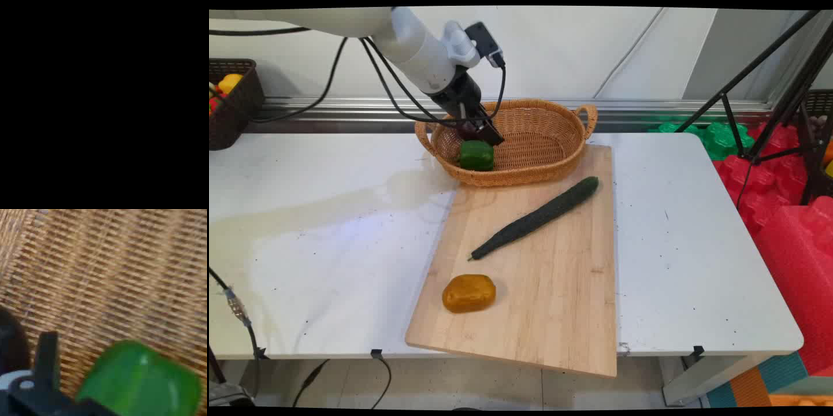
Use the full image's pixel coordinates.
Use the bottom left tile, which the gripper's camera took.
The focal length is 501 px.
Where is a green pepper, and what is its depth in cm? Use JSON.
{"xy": [141, 384], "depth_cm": 26.3}
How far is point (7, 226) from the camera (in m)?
0.366
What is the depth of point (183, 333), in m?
0.321
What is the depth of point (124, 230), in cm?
35.0
